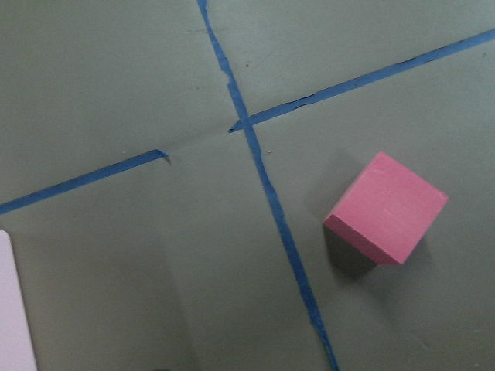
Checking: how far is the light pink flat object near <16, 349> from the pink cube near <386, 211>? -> 0.314 m.
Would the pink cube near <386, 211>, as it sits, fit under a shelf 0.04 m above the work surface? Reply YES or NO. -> NO.
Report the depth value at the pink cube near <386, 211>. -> 0.265 m.
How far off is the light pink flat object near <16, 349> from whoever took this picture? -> 0.290 m.
